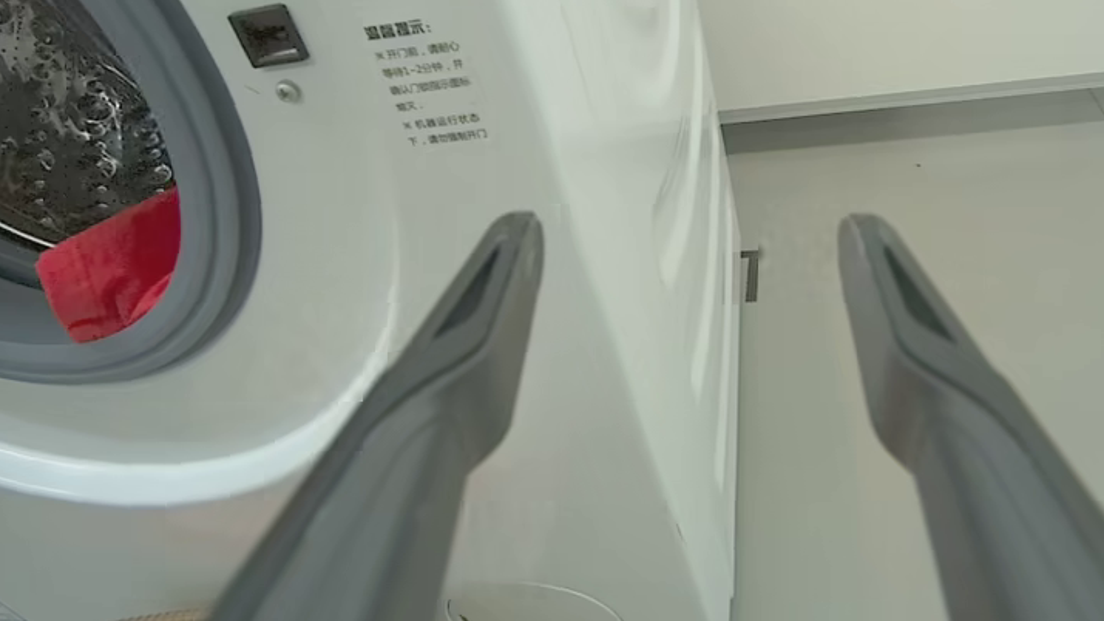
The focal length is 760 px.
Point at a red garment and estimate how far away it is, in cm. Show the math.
Pixel: (107, 269)
Edges: (100, 223), (146, 311)
Span in pixels = √((146 − 100)² + (311 − 223)²) = 99 px
True span ≈ 4.6 cm
Distance = focal length × true span ÷ span in pixels = 760 × 4.6 ÷ 99 = 35.3 cm
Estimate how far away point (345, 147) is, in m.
0.277
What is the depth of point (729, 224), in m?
0.768
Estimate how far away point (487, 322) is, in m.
0.086
